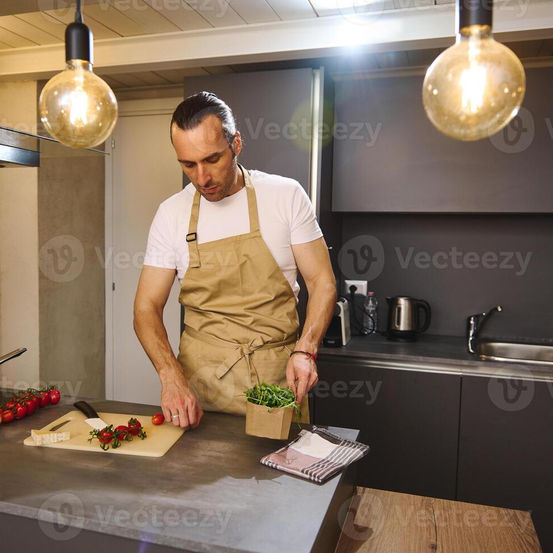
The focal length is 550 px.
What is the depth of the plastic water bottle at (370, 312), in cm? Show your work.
Edges: (371, 291), (369, 334)
True span across the line of sight: about 25.3 cm
Span in pixels = sqrt((371 - 369)^2 + (334 - 291)^2) = 43 px
Distance from the camera = focal length * true span / span in pixels = 550 * 25.3 / 43 = 323.6 cm
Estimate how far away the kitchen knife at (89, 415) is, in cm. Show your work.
Edges: (77, 401), (102, 429)
True span across the line of sight: about 11.1 cm
Span in pixels = sqrt((102 - 77)^2 + (429 - 401)^2) = 38 px
Distance from the camera = focal length * true span / span in pixels = 550 * 11.1 / 38 = 160.7 cm
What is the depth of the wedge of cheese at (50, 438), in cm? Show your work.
Edges: (30, 437), (69, 439)
True span across the line of sight: about 10.2 cm
Span in pixels = sqrt((69 - 30)^2 + (439 - 437)^2) = 39 px
Distance from the camera = focal length * true span / span in pixels = 550 * 10.2 / 39 = 143.8 cm
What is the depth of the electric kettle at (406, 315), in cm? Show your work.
Edges: (387, 318), (431, 318)
True span across the line of sight: about 24.1 cm
Span in pixels = 431 - 387 = 44 px
Distance from the camera = focal length * true span / span in pixels = 550 * 24.1 / 44 = 301.2 cm
